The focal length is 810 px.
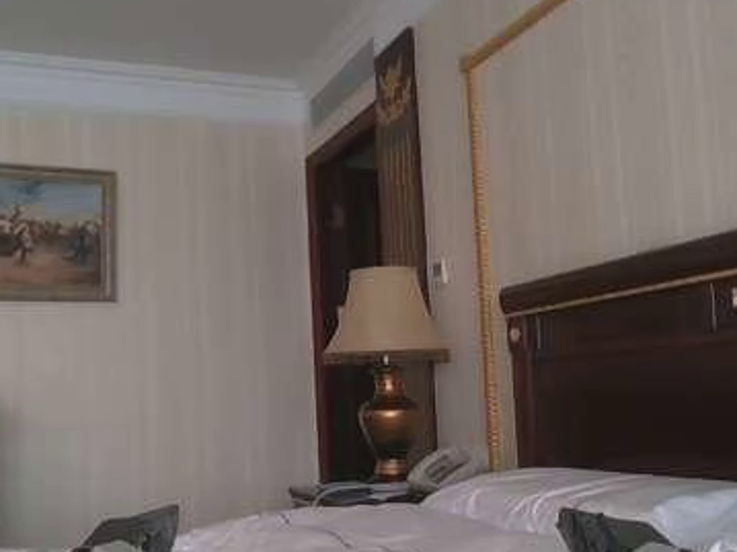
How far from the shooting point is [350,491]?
245.7 centimetres

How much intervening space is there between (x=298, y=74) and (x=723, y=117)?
104.93 inches

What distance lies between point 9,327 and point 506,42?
2.398 m

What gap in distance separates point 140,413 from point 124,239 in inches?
32.35

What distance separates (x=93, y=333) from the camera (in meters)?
3.615

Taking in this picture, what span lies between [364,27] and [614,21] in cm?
158.2

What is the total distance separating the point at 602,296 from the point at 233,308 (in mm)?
2248

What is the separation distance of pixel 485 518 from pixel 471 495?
0.356ft

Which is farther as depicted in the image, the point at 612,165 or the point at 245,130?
the point at 245,130

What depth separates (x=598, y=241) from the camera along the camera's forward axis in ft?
7.068

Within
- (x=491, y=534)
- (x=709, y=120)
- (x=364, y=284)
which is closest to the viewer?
(x=491, y=534)

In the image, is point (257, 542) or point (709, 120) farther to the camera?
point (709, 120)

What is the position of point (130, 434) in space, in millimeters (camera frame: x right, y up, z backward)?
(-1097, -731, -3611)

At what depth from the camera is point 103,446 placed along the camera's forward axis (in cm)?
355.3

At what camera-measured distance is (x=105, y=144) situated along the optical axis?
3.783m

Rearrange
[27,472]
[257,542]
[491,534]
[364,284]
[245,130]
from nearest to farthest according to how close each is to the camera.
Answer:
1. [491,534]
2. [257,542]
3. [364,284]
4. [27,472]
5. [245,130]

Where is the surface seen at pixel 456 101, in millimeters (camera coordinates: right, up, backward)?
(301, 595, -2837)

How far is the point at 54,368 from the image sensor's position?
352.0cm

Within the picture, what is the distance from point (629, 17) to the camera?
82.10 inches

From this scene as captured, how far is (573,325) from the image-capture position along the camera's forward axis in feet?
7.073

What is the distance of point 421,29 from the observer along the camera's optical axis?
10.123ft

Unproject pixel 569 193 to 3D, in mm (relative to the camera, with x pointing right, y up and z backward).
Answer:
(553, 222, -2269)

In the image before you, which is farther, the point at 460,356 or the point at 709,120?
the point at 460,356
